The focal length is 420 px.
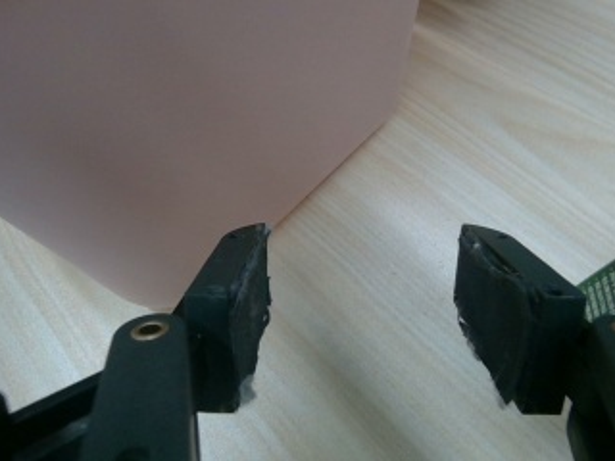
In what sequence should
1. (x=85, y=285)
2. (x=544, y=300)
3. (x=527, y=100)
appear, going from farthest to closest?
1. (x=527, y=100)
2. (x=85, y=285)
3. (x=544, y=300)

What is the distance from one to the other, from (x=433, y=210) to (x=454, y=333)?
0.167 ft

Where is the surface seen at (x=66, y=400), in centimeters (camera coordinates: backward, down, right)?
(-6.3, 2.5, -3.6)

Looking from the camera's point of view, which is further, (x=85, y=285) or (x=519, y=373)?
(x=85, y=285)

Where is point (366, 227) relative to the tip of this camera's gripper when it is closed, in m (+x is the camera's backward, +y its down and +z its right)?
(-0.057, -0.008, 0.010)

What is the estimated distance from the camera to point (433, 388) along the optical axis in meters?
0.139

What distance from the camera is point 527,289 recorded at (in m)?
0.071

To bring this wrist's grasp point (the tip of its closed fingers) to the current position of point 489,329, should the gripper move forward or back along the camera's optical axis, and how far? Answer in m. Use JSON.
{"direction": "back", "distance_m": 0.029}

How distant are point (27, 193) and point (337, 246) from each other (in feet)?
0.349

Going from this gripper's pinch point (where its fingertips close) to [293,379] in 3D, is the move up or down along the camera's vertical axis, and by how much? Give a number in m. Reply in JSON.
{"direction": "down", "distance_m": 0.045}

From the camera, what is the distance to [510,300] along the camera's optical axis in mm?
74

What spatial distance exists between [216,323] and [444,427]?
99mm

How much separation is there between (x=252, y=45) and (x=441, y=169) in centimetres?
11.9

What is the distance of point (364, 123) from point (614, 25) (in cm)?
16.0

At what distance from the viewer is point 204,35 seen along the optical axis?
85 mm

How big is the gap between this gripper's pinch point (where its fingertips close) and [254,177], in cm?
3.8

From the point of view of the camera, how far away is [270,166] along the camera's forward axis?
0.128m

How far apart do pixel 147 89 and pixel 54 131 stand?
19 millimetres

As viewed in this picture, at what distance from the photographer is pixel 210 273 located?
78mm

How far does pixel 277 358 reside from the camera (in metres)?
0.148

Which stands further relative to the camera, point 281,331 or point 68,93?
point 281,331

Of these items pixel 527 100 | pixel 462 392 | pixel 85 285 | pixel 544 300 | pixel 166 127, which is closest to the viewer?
pixel 544 300

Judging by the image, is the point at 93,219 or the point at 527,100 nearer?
the point at 93,219

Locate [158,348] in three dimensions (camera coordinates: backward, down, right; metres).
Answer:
(-0.064, 0.018, -0.022)

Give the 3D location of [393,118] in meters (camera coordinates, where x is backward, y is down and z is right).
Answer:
(-0.195, -0.053, 0.040)

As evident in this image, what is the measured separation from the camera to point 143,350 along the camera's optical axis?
6.3 cm

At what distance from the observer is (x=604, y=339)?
6.2cm
